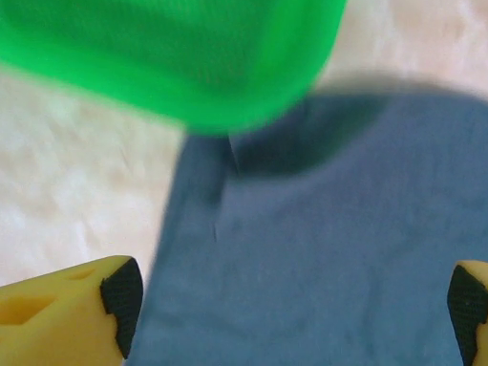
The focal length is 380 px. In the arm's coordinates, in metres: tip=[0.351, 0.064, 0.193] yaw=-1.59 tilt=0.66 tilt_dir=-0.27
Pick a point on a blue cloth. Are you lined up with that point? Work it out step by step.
Blue cloth: pixel (318, 229)
Spot straight below the gripper: (246, 232)
Offset right in the image ≈ 0.053 m
Offset up in the image ≈ 0.001 m
Image right, in the arm's axes = (cos(yaw), sin(yaw)) = (cos(-1.59), sin(-1.59)) = (-0.019, -1.000)
Image up, in the arm's axes = (-sin(yaw), cos(yaw)) = (1.000, -0.019)
Move = offset right × image right + offset up × image up = 0.053 × (-0.019, -1.000) + 0.001 × (1.000, -0.019) = (0.000, -0.053) m
New position = tip + move = (0.351, 0.064) + (0.000, -0.053) = (0.351, 0.011) m
Distance to move = √(0.000² + (-0.053)²) = 0.053 m
Lined up (within 0.02 m)? 0.053 ≥ 0.02, so no
